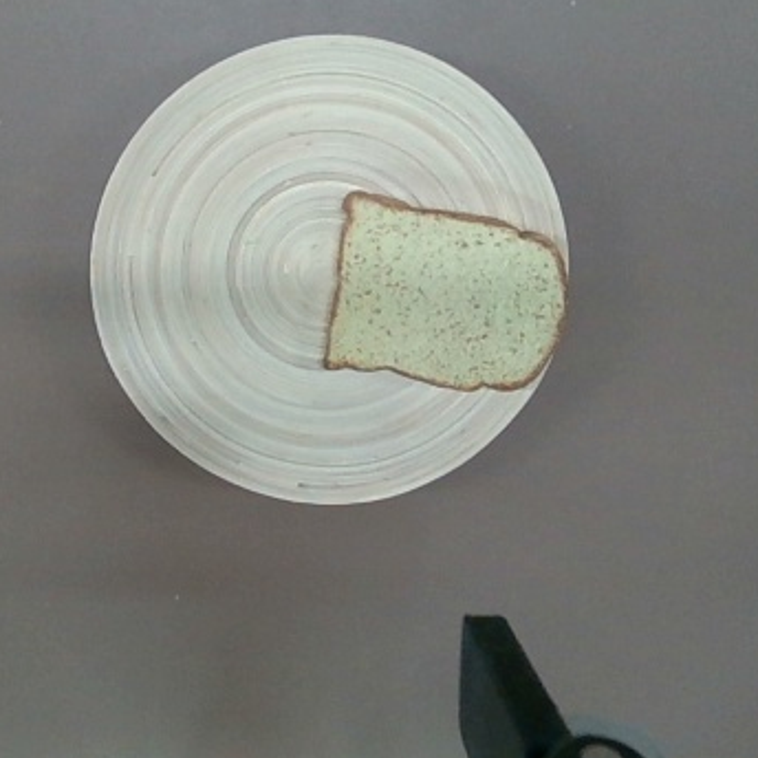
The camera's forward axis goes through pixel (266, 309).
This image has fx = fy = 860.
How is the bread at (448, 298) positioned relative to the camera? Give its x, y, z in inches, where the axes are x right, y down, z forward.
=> 4.4, -0.3, 20.9
